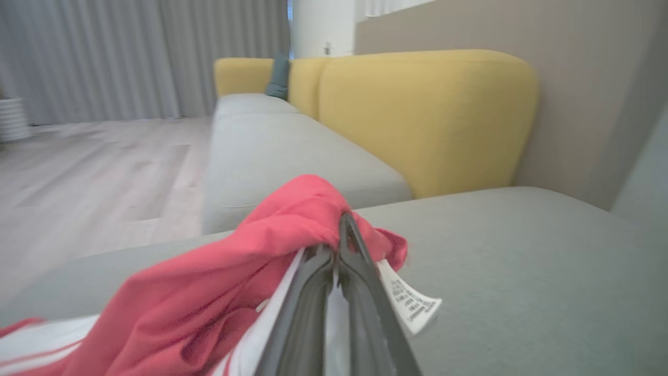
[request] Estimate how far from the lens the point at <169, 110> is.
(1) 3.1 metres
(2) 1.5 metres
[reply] 1
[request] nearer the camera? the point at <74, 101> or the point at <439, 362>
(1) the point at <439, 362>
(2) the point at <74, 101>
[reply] 1
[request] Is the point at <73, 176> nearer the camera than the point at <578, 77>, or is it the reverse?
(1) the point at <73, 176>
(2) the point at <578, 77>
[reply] 2
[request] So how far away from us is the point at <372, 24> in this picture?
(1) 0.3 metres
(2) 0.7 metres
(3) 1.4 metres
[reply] 3
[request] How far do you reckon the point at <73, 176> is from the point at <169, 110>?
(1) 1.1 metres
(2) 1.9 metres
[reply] 2
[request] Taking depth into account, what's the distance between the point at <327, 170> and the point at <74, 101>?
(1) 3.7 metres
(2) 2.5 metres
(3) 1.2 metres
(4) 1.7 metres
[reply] 1
